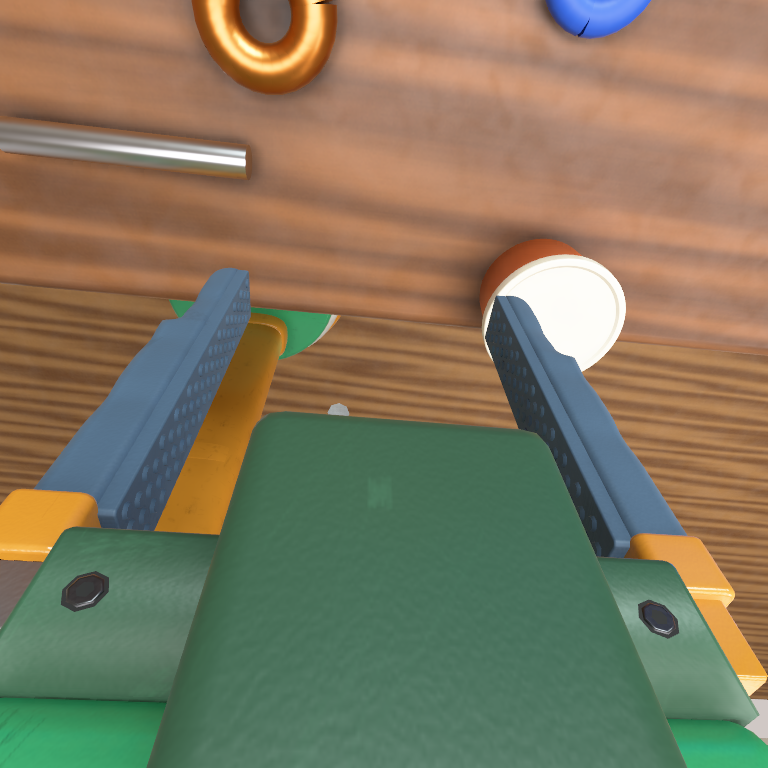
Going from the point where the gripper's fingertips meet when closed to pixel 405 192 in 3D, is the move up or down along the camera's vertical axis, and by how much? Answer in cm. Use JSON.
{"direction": "up", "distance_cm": 12.3}

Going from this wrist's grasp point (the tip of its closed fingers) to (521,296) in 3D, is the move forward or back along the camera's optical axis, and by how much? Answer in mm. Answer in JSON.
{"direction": "forward", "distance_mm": 202}

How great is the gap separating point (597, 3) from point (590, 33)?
15mm

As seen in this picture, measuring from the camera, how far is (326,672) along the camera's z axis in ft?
0.099

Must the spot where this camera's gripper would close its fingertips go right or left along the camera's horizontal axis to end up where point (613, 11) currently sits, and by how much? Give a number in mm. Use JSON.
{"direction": "right", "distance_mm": 145}

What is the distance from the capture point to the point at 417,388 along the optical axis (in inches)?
55.77

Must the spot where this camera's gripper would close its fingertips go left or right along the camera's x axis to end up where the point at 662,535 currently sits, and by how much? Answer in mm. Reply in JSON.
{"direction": "right", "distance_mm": 51}

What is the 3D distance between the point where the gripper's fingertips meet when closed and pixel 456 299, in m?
0.284

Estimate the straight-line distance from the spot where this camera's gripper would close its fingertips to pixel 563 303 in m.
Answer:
0.251

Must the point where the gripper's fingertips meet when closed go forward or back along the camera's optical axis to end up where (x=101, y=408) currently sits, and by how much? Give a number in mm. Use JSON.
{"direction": "back", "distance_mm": 71}

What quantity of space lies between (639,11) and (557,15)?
0.164 ft

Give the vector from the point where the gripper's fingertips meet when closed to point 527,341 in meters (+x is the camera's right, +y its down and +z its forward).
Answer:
(0.045, 0.015, -0.027)

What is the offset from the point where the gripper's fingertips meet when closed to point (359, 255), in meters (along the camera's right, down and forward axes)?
(-0.017, -0.081, 0.247)

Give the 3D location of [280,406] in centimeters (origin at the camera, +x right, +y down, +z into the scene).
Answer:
(-30.5, 6.6, 145.0)

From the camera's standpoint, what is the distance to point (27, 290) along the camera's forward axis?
122.9cm

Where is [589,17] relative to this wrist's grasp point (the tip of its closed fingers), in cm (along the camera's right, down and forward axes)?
(13.1, -20.0, 13.8)

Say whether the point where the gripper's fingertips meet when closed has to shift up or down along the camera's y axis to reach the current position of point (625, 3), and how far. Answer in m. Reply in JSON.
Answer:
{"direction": "up", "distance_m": 0.206}

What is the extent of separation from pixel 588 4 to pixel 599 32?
0.018 m

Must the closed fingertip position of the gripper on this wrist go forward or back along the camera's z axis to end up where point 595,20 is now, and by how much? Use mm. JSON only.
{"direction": "forward", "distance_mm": 138}

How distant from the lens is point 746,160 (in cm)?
37.3
